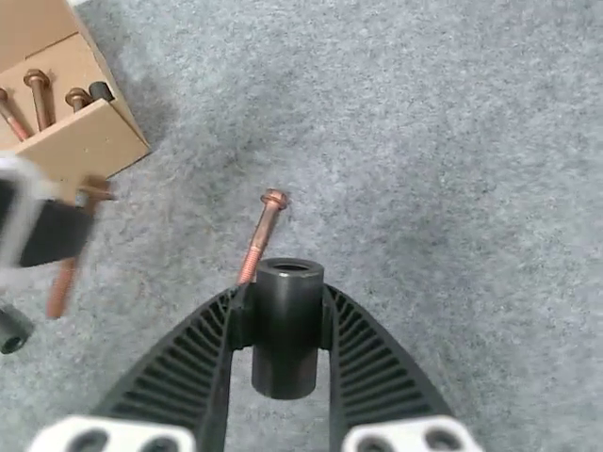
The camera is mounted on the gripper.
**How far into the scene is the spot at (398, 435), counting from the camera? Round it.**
7 centimeters

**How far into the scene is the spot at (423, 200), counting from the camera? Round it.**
32 centimeters

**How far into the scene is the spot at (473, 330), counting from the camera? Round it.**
28 centimeters

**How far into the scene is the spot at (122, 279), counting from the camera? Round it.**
32 centimeters

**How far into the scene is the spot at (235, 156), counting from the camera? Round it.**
35 centimeters

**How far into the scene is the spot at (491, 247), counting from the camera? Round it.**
30 centimeters

